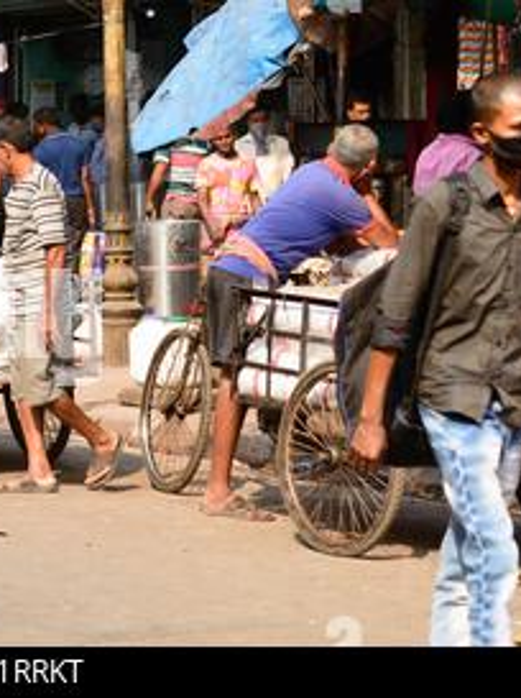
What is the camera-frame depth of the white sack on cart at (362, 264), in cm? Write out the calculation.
Edges: (338, 274), (394, 249)
Real size parallel to the image plane ≈ 28.4 cm
Size in pixels = √((394 - 338)² + (274 - 249)²) = 61 px
Focal length ≈ 1980 px
Depth = focal length × real size / size in pixels = 1980 × 28.4 / 61 = 921.8 cm
